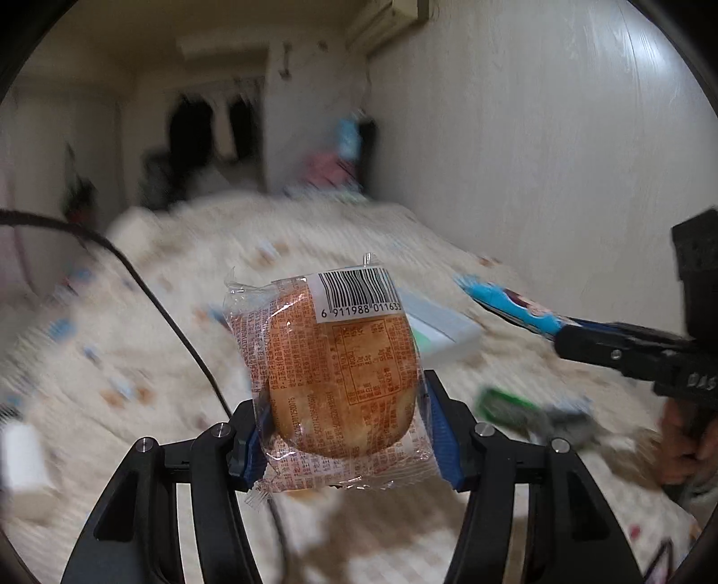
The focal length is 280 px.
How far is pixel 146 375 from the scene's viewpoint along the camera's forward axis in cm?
31.7

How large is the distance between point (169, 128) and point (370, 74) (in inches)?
63.89

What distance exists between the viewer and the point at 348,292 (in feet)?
0.317

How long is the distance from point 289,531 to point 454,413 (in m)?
0.142

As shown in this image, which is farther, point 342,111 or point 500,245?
point 342,111

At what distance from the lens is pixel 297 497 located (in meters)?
0.158

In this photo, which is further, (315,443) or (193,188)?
(193,188)

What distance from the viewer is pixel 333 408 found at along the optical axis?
0.273ft

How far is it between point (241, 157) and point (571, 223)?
2211 mm

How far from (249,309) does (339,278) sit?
0.035 meters

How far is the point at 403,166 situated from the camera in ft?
4.181

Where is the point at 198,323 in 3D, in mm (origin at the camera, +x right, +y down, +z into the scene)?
(-256, 27, 408)

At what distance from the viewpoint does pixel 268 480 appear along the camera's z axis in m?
0.076

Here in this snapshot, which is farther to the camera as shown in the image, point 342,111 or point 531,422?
point 342,111

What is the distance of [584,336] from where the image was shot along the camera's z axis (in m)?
0.111

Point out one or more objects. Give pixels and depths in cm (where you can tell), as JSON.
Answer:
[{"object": "black cable", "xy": [167, 314]}, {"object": "white wall", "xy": [539, 157], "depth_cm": 54.1}, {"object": "blue packet", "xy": [516, 303], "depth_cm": 14.4}, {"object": "barcode", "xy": [361, 293], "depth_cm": 9.8}, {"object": "green packet", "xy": [507, 404], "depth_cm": 22.0}]

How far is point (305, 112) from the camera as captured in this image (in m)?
1.705

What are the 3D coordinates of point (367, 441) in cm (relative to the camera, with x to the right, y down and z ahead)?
(0.5, 4.4, 8.3)
